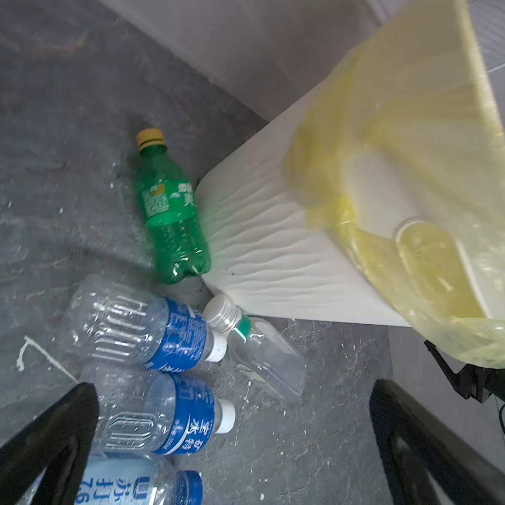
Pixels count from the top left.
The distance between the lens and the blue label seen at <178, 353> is 10 inches.
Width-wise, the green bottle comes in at 2 inches.
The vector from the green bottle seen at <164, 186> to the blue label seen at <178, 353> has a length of 6 inches.
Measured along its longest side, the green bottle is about 6 inches.
